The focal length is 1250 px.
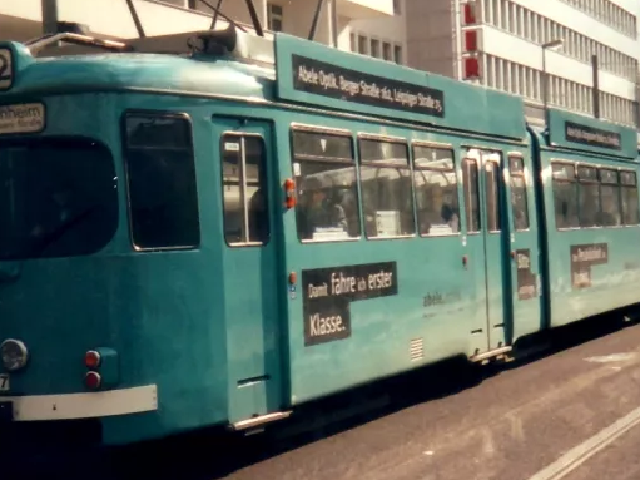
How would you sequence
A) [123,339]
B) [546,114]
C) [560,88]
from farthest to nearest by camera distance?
[560,88] > [546,114] > [123,339]

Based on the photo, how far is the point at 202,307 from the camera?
9106 mm

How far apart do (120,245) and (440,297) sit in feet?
16.6

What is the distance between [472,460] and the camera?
9744 millimetres

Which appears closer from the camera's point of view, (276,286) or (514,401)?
(276,286)

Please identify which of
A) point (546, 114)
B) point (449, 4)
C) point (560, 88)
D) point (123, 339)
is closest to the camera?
point (123, 339)

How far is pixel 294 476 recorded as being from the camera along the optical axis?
9.39 metres

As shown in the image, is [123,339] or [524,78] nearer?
[123,339]

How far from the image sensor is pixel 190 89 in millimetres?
9159

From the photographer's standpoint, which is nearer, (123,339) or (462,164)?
(123,339)

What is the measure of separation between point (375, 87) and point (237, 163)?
105 inches

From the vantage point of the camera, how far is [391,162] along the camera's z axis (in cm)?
1195

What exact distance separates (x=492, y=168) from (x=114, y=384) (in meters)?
7.49

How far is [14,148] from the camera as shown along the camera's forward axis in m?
8.79

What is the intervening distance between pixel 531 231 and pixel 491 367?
1829 millimetres

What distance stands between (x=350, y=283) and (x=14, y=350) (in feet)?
11.2

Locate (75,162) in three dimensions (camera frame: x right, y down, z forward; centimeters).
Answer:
(-171, -54, 870)

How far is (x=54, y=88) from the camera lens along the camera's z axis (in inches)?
344

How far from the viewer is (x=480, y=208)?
1434cm

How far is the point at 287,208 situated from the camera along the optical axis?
10.0 m

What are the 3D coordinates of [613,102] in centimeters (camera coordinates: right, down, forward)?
(1779, -837, 7611)

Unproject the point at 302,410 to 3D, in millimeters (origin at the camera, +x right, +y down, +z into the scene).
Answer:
(-164, 1581, 11671)

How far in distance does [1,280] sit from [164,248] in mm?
1159
